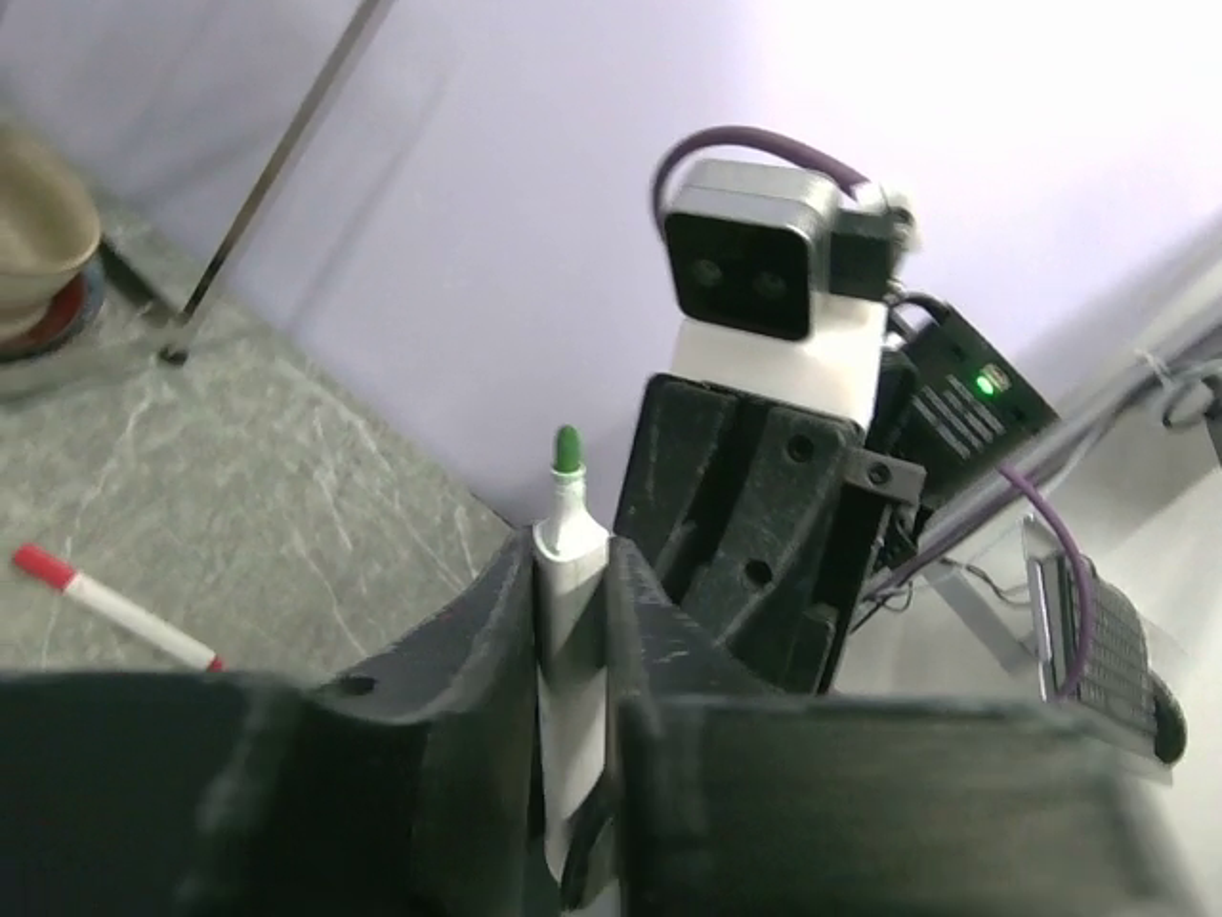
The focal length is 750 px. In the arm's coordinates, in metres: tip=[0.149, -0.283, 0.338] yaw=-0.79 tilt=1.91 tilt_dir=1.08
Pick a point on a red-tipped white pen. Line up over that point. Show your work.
Red-tipped white pen: at (31, 558)
Spot straight below the gripper: below the picture
Offset right in the picture ≈ -0.153 m
Offset up in the picture ≈ 0.212 m
Picture right, in the arm's axes = (cos(yaw), sin(yaw)) = (cos(-0.79), sin(-0.79)) = (0.704, -0.710)
Picture up, in the arm's axes = (-sin(yaw), cos(yaw)) = (0.710, 0.704)
Move = offset right × picture right + offset up × picture up = -0.153 × (0.704, -0.710) + 0.212 × (0.710, 0.704) = (0.043, 0.258) m
Goal = tip + move = (0.149, -0.283) + (0.043, 0.258) = (0.192, -0.025) m
Distance to move = √(0.043² + 0.258²) = 0.262 m
Lined up already (within 0.02 m)? 0.262 ≥ 0.02, so no
